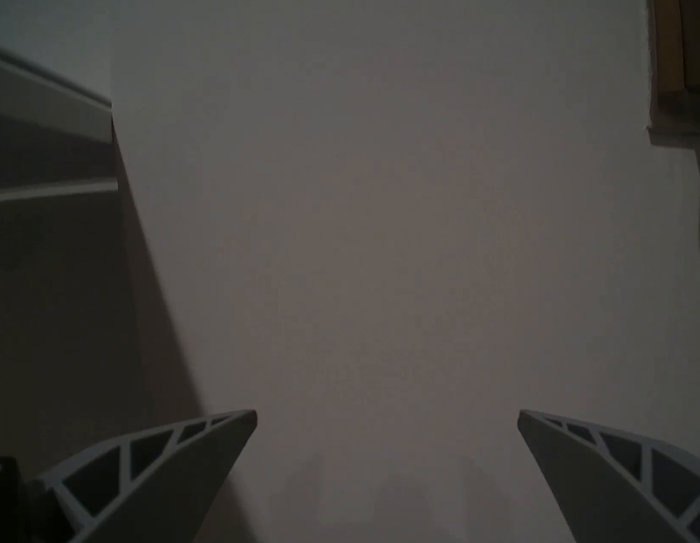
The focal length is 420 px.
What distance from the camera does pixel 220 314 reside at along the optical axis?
20.6cm

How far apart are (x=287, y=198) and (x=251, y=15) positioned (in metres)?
0.086

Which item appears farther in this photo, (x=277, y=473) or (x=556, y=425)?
(x=277, y=473)

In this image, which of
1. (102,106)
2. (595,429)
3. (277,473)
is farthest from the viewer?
(277,473)

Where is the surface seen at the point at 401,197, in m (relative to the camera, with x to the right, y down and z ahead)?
(0.025, -0.037, 0.208)

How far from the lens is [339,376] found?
0.706 feet

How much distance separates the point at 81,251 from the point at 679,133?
0.452 meters

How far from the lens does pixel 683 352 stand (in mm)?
232

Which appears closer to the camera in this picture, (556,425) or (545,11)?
(556,425)

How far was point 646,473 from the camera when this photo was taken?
65mm

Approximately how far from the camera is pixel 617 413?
0.232 metres

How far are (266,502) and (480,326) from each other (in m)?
0.155

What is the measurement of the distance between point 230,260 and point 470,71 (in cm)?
15.1

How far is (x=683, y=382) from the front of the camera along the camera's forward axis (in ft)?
0.769

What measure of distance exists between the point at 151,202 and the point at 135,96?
0.163ft

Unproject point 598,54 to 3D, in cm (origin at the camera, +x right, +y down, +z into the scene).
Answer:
(13.4, -12.1, 20.7)

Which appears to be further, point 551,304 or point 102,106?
point 551,304

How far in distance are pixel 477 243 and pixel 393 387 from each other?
0.089 metres

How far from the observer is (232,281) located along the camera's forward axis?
205 mm

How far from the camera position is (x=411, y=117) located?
0.666 ft

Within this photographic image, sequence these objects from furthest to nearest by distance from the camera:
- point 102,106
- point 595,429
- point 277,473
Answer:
point 277,473, point 102,106, point 595,429

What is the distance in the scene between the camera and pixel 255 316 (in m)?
0.208

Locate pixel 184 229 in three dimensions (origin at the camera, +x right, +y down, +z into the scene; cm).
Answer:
(-7.9, -2.0, 20.0)
